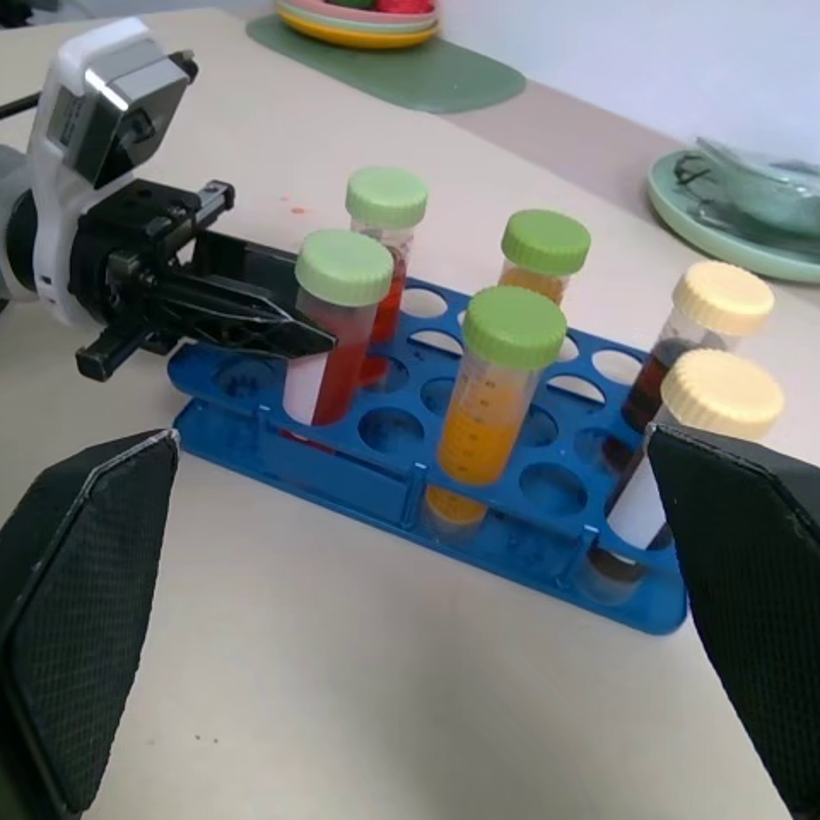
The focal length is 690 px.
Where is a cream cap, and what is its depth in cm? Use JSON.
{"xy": [718, 392], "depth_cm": 20.8}
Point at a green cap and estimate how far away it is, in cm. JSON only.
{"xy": [547, 243], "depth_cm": 26.6}
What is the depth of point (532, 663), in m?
0.260
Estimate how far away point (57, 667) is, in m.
0.063
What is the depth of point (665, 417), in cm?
22.5
